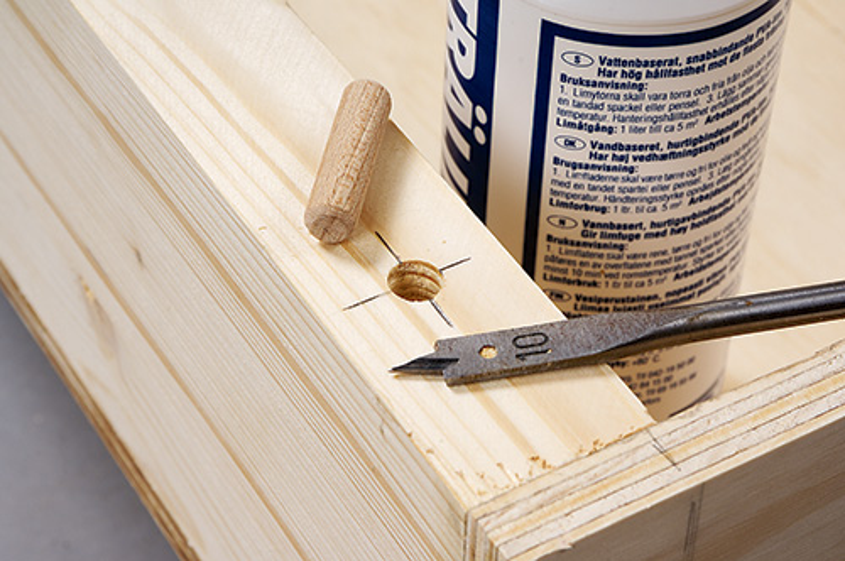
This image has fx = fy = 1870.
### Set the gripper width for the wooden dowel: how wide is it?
1.1 cm

